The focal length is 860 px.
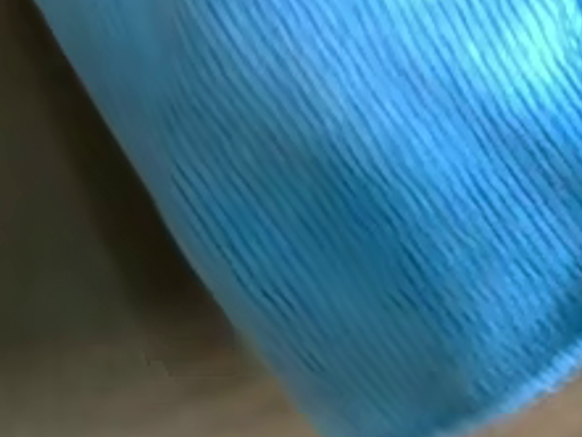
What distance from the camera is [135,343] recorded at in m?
0.163

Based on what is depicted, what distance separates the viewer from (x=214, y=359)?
0.552 feet

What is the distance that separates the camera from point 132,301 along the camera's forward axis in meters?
0.164

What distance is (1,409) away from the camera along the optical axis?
15.1 centimetres

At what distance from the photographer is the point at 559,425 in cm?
19.9

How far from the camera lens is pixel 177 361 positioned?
0.165 m

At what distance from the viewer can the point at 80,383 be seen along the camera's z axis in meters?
0.157

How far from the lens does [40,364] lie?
15.5 centimetres

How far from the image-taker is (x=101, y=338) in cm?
16.0
